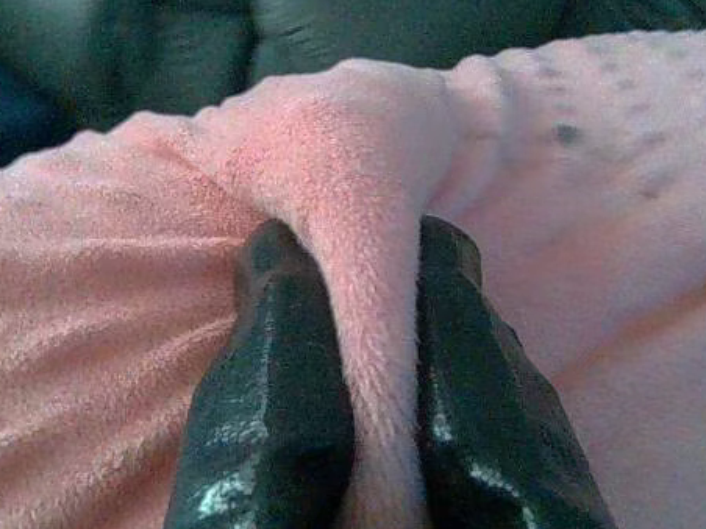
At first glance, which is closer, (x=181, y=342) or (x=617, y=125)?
(x=181, y=342)

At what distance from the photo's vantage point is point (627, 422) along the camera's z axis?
0.307 feet

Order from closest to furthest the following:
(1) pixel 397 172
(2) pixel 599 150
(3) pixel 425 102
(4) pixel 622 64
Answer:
1. (1) pixel 397 172
2. (3) pixel 425 102
3. (2) pixel 599 150
4. (4) pixel 622 64

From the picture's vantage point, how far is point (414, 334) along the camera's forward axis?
0.066 m

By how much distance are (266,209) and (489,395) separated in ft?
0.169

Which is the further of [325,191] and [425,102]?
[425,102]

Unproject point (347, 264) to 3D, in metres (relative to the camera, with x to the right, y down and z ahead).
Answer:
(-0.001, 0.000, 0.069)

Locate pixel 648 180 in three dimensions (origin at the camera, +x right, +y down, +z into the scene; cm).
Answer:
(5.9, -1.7, 12.9)

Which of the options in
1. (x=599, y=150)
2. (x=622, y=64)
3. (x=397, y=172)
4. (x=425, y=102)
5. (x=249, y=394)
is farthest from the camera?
(x=622, y=64)

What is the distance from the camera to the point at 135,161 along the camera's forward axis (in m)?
0.126

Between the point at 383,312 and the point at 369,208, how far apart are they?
0.015 metres

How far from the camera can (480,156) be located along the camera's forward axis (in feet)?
0.405

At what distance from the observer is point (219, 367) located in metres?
0.068

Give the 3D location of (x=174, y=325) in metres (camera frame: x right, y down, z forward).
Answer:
(-0.028, 0.010, 0.098)

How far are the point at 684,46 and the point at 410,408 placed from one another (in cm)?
18.6

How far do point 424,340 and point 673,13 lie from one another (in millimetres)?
1016

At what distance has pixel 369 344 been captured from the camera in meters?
0.063

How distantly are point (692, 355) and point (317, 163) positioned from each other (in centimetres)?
6.4

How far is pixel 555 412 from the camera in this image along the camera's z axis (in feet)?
0.209

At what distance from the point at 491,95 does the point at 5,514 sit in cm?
11.7

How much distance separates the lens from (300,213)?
8.3 cm

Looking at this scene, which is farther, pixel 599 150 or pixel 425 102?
pixel 599 150

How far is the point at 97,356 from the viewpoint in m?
0.091
